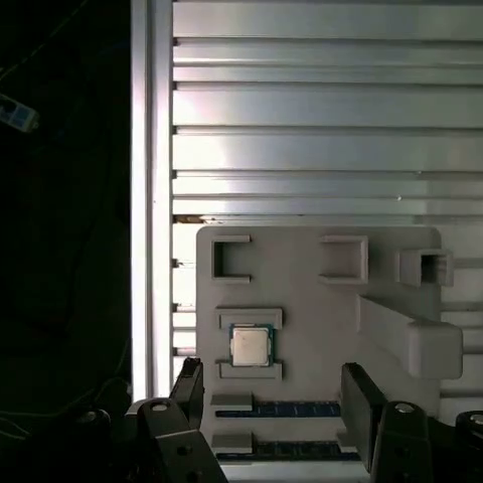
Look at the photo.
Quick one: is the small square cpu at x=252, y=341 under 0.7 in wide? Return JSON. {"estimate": false}
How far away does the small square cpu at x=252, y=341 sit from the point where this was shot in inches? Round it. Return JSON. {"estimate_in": 13}
